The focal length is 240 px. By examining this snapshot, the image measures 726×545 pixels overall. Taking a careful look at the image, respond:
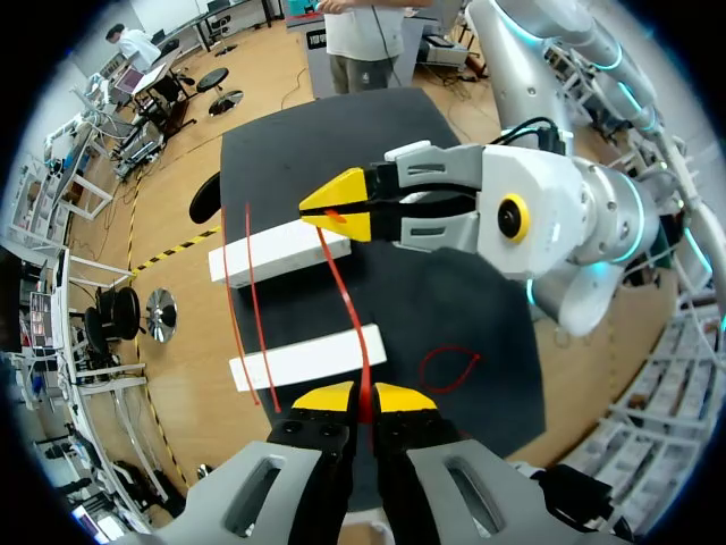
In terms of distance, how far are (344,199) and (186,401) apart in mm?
1808

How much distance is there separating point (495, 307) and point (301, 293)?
0.448 m

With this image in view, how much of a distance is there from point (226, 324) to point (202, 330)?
0.203m

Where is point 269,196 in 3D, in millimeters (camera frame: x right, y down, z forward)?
(-247, -209, 537)

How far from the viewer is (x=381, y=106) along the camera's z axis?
23.49 inches

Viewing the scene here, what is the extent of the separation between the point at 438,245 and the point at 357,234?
0.195 feet

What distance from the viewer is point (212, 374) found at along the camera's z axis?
118.2 cm

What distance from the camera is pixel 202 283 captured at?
126.2cm

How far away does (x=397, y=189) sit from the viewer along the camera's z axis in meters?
0.147

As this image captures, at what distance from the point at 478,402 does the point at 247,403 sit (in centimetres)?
127.3

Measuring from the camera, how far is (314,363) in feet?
1.234

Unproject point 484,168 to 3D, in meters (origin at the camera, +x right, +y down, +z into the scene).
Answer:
(0.077, -0.074, 0.133)

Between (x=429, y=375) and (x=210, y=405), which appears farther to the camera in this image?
(x=210, y=405)

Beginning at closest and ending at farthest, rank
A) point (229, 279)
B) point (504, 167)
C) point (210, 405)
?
point (504, 167) → point (229, 279) → point (210, 405)

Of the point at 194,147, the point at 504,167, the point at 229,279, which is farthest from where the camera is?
the point at 194,147

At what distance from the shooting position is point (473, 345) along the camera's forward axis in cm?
50.0

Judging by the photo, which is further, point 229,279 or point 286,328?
point 286,328

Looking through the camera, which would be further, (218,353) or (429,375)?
(218,353)

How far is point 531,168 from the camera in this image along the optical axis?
0.094 meters

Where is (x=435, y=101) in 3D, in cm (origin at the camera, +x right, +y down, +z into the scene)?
(57.3, -154.6, 159.3)

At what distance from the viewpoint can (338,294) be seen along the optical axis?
508 millimetres

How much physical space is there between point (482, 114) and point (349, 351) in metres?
2.282

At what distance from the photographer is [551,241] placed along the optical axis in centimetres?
10.1
